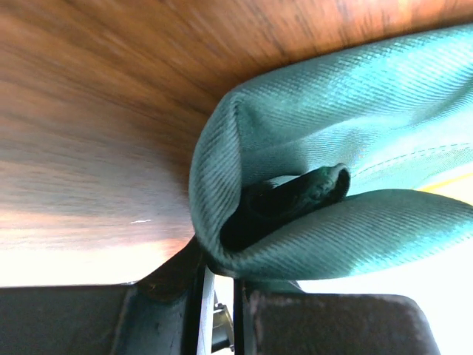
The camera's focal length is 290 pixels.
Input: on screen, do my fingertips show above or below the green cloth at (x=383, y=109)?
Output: below
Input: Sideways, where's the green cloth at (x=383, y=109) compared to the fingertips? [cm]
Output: 4.0 to the right
